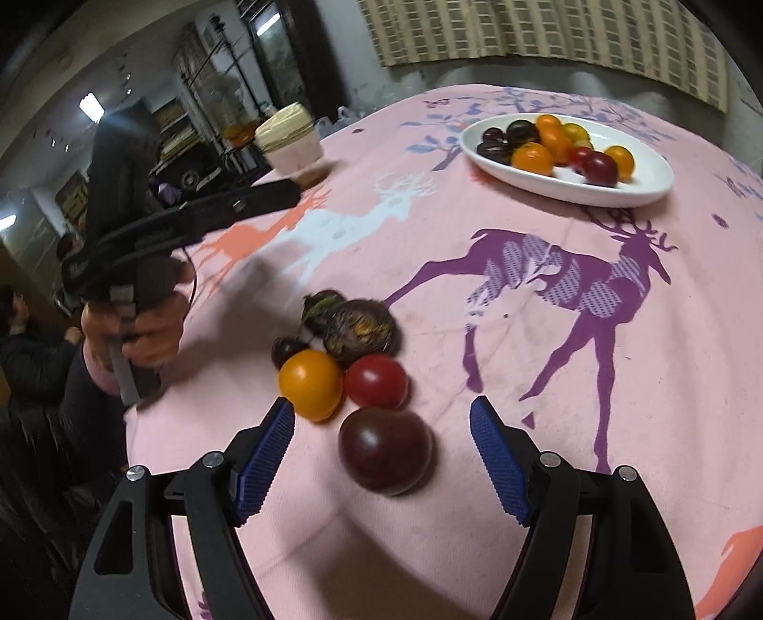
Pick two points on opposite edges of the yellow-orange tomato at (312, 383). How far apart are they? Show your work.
Real size ≈ 3.7 cm
Edge pixels: (290, 357), (336, 411)
Size in pixels = √((336 − 290)² + (411 − 357)²) = 71 px
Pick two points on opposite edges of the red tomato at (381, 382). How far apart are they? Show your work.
Real size ≈ 3.4 cm
Edge pixels: (344, 382), (410, 382)
Size in pixels = 410 − 344 = 66 px
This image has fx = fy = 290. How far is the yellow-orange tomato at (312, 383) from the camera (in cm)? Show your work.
Distance from the camera = focal length × real size / size in pixels = 290 × 3.7 / 71 = 15.1 cm
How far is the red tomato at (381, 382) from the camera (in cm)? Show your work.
Distance from the camera = focal length × real size / size in pixels = 290 × 3.4 / 66 = 14.9 cm
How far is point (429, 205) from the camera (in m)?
0.26
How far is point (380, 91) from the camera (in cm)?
106.5
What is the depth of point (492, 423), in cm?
9.3
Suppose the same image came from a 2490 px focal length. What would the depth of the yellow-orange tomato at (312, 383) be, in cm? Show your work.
Distance from the camera = focal length × real size / size in pixels = 2490 × 3.7 / 71 = 129.8 cm
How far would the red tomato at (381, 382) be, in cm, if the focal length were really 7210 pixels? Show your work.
Distance from the camera = focal length × real size / size in pixels = 7210 × 3.4 / 66 = 371.4 cm
